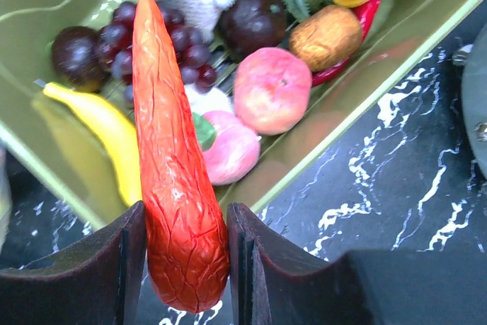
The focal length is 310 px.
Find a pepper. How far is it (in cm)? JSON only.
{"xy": [187, 233], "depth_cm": 12.6}
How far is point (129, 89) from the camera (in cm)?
28.4
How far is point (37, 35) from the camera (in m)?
0.295
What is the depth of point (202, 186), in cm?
13.7
